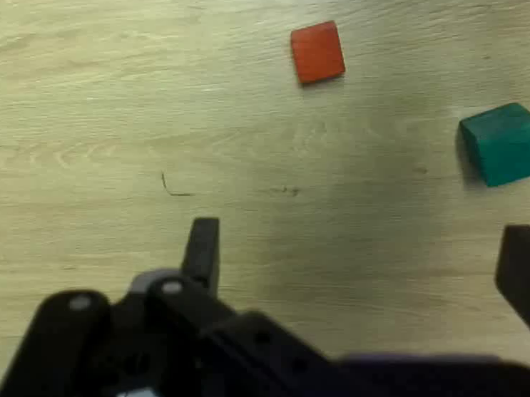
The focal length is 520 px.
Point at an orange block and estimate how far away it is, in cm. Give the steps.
Position in the image: (314, 43)
Edges: (311, 26), (324, 78)
Size in pixels = √((324 − 311)² + (78 − 26)²) = 54 px
Real size ≈ 4.3 cm
Distance from the camera = focal length × real size / size in pixels = 520 × 4.3 / 54 = 41.4 cm
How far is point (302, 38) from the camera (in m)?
0.428
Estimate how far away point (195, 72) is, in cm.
47.5
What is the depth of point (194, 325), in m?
0.102
